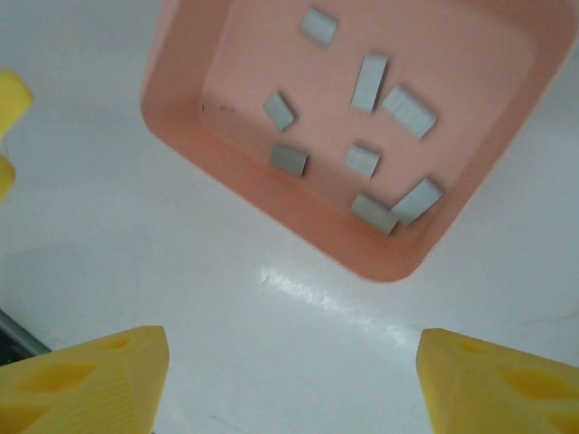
> I'd like to know how much farther the tray at (226, 172) is than the spot at pixel (406, 117) from where the camera is.
[A] 1.4 cm
[B] 2.9 cm
[B] 2.9 cm
> distance from camera to the spot at pixel (17, 320)?
[A] 29.2 cm
[B] 62.4 cm
[C] 20.0 cm
[D] 42.7 cm
[D] 42.7 cm
> For this image, determine the depth of the spot at pixel (381, 123).
[A] 18.7 cm
[B] 99.7 cm
[C] 57.1 cm
[D] 32.7 cm
[A] 18.7 cm
> Can you see whether the spot at pixel (249, 415) or the staples at (369, 81) is farther from the camera?
[A] the spot at pixel (249, 415)
[B] the staples at (369, 81)
[A] the spot at pixel (249, 415)
> farther from camera: the spot at pixel (486, 360) than the spot at pixel (451, 140)?
[A] Yes
[B] No
[B] No
> How far is the spot at pixel (399, 139) from where the picture was taken?
[A] 28.7 cm
[B] 18.4 cm
[B] 18.4 cm
> Give an estimate of the distance between the staples at (369, 81) and the tray at (226, 172).
[A] 17.2 cm
[B] 9.2 cm
[B] 9.2 cm
